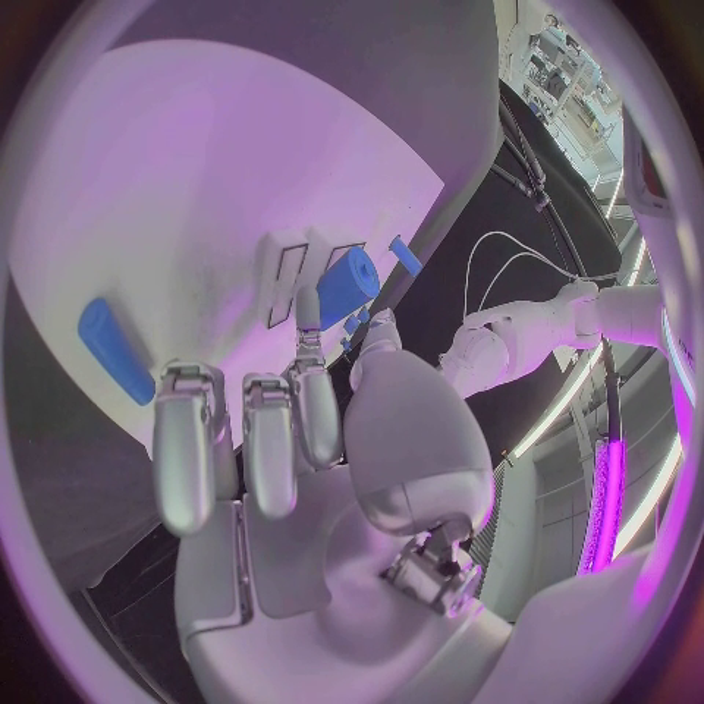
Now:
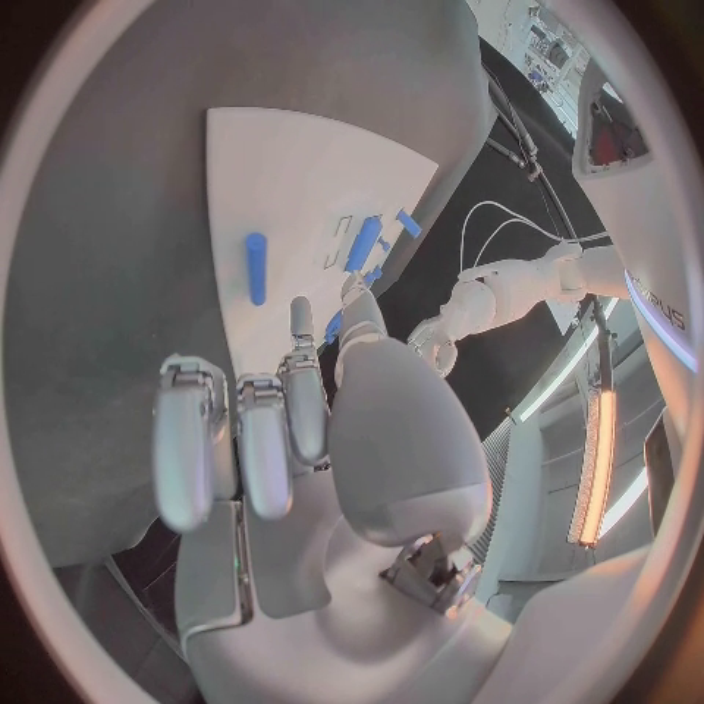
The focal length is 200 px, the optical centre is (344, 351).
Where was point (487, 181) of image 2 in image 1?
[492, 211]
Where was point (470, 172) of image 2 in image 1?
[473, 200]
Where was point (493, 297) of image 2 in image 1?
[505, 347]
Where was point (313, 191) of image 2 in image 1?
[213, 197]
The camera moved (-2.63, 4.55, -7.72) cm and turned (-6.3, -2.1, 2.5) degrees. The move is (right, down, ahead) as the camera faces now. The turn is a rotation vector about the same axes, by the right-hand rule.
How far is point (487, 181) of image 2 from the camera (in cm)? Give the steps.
In image 1: (492, 211)
Lens distortion: too large to triangulate
Depth by eye ≈ 49.7 cm
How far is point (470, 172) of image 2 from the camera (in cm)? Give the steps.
In image 1: (473, 200)
Lens distortion: too large to triangulate
Depth by eye ≈ 51.7 cm
